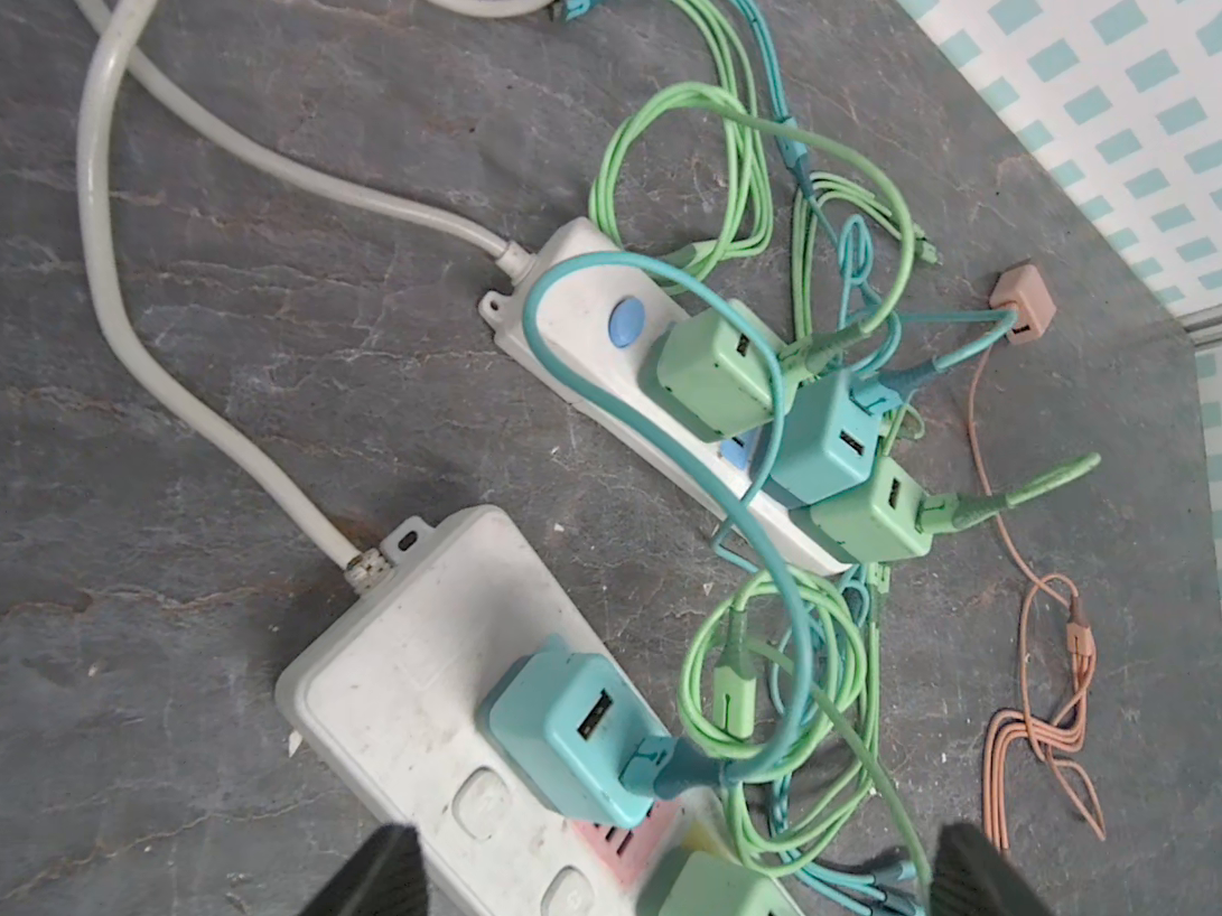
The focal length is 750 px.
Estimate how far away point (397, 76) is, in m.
0.279
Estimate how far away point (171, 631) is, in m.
0.205
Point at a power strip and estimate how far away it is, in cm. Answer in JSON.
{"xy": [392, 678], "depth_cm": 20.9}
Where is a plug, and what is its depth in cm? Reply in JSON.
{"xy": [563, 714], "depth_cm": 19.1}
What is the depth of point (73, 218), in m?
0.208
